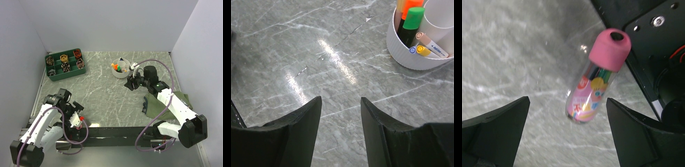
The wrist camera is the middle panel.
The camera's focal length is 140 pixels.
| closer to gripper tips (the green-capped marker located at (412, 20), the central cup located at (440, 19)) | The green-capped marker. |
